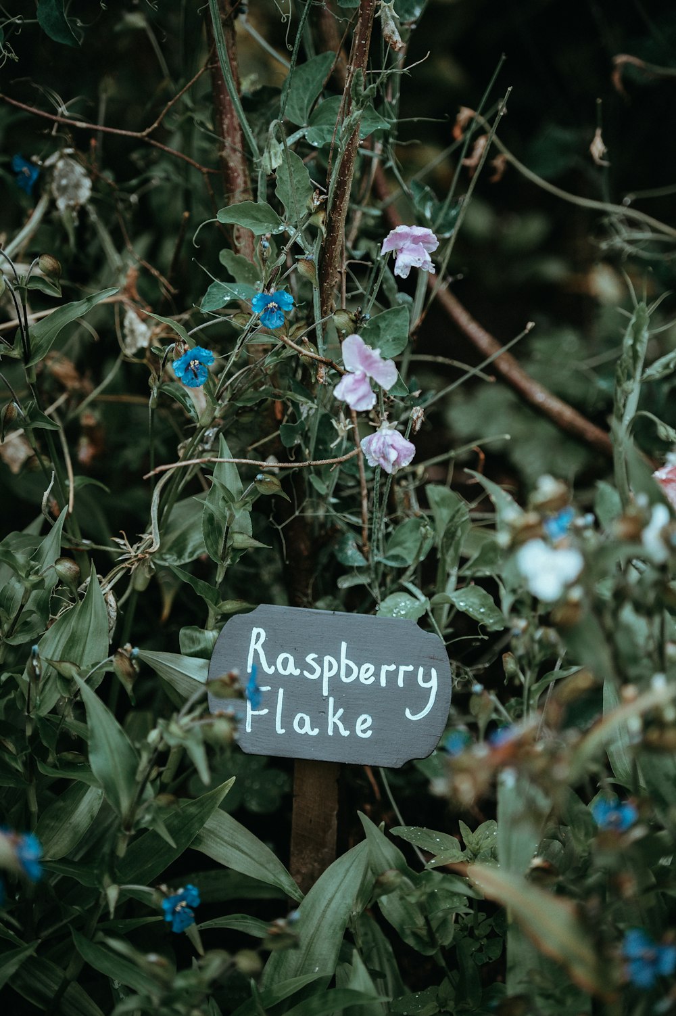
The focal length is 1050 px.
The difference in camera distance, the wooden stake at (314, 820) minus the pale pink flower at (361, 373), is 9.9 cm.
The green leaf at (323, 918) appears at a camera distance of 64.7 cm.
Seen from the camera, the sign post lies at a depth of 67.2 cm.
The distance from the wooden stake at (314, 820) to the green leaf at (323, 918) is 8.6 cm.
The distance from the sign post at (331, 704) to the pale pink flower at (361, 373) is 21.1 cm.
The spot at (82, 640) lies at a distance from the spot at (414, 689) of about 21.4 cm.
